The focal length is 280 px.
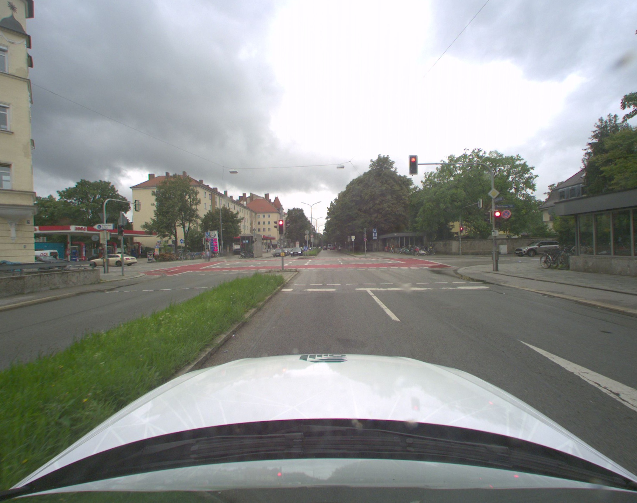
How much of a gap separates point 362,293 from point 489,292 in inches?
153

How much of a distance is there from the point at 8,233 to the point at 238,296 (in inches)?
818

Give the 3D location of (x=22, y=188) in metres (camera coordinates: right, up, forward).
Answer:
(-18.31, 3.87, 17.52)

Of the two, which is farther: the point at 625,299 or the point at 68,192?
the point at 68,192

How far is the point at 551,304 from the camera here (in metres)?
6.98

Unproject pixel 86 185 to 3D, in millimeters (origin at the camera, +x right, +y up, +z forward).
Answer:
(-53560, 15132, 65203)

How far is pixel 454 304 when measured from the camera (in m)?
7.07

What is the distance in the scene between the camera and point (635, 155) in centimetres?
2030

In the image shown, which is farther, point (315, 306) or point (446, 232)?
point (446, 232)

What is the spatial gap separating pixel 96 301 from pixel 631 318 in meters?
14.0

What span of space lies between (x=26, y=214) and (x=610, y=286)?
28.8 metres

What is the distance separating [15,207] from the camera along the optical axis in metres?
17.2

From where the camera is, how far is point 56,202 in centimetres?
7402

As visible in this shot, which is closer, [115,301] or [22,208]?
[115,301]

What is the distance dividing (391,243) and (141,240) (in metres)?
56.8

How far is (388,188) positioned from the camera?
53.8m

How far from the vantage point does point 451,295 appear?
838 centimetres

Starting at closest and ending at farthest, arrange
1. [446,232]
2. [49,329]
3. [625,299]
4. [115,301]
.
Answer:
[49,329] < [625,299] < [115,301] < [446,232]

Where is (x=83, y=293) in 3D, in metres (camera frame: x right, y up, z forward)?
(-9.36, -1.65, 11.33)

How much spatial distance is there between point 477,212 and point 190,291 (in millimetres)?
36301

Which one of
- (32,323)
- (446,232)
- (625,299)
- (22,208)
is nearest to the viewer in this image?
(32,323)

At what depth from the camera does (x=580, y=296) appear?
24.7 feet

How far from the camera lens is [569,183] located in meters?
47.1
